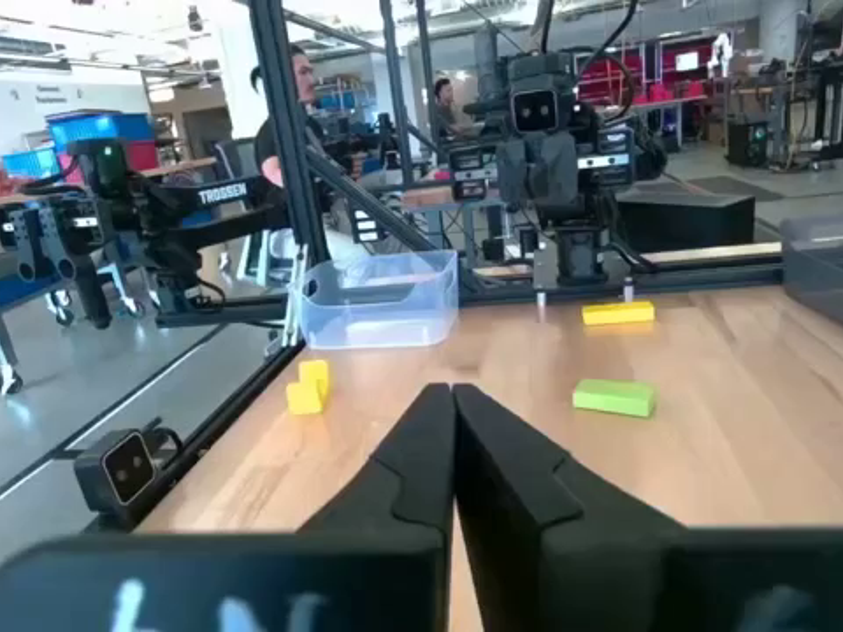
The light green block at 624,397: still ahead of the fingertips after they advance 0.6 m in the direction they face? No
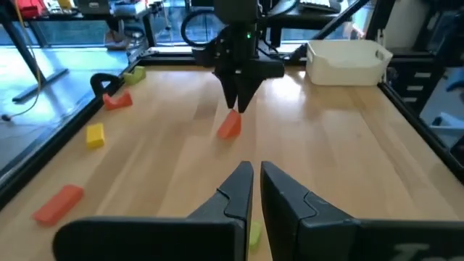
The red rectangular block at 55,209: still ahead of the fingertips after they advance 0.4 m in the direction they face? No
